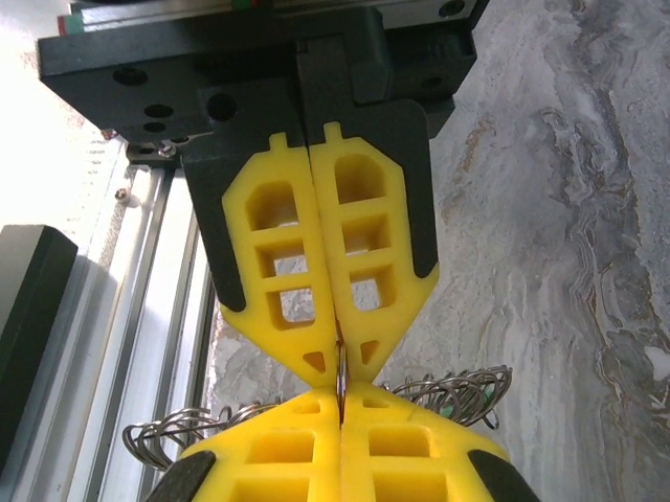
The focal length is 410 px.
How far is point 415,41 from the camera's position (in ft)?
0.34

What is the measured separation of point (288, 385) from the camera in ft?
0.83

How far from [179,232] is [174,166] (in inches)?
2.44

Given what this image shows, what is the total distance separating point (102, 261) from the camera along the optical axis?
293 mm

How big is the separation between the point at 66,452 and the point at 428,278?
25.4 centimetres

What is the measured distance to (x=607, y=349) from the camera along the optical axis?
26.3cm

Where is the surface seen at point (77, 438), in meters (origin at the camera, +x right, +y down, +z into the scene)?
(-0.153, 0.111, 0.240)

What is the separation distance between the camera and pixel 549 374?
0.26m

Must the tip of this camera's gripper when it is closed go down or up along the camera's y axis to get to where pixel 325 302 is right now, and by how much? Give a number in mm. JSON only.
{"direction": "up", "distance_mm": 24}

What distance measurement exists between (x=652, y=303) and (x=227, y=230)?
0.31 meters

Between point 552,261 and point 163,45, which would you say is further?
point 552,261

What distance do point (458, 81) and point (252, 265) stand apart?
8.0 centimetres

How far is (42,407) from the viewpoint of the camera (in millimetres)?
247

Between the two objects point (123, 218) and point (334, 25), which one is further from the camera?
point (123, 218)

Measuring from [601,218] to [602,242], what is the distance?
2.2 centimetres

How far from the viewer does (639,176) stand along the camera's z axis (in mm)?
328

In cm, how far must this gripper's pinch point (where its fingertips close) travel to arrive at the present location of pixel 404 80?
8.5

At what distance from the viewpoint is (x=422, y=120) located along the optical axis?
87 mm

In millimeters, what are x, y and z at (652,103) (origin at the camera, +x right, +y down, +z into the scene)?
(285, -134, 365)

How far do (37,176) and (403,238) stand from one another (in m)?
0.35

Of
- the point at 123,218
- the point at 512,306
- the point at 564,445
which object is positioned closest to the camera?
the point at 564,445

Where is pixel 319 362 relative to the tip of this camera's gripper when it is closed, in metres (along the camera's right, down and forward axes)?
(-0.005, -0.009, 0.004)

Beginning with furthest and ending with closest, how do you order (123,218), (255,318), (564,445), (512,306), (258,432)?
(123,218)
(512,306)
(564,445)
(255,318)
(258,432)

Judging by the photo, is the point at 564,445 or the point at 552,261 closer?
the point at 564,445

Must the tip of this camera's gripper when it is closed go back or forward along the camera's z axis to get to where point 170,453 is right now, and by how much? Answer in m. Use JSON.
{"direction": "forward", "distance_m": 0.143}

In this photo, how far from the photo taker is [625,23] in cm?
41.7

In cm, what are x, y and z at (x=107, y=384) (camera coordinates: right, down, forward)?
(-14.4, 8.4, 25.4)
